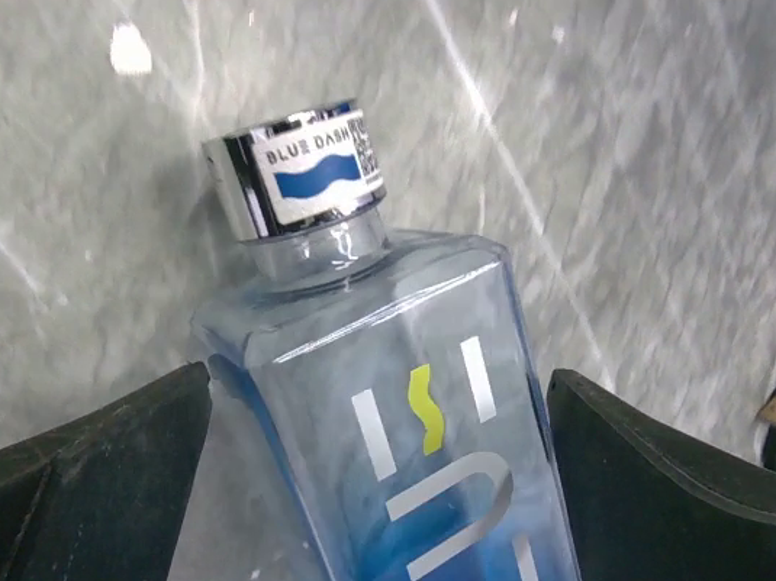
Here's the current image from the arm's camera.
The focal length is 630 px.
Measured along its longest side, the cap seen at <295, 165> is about 3 centimeters.
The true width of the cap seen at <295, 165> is 2 centimeters.
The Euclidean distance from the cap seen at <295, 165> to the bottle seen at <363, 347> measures 4 centimeters.
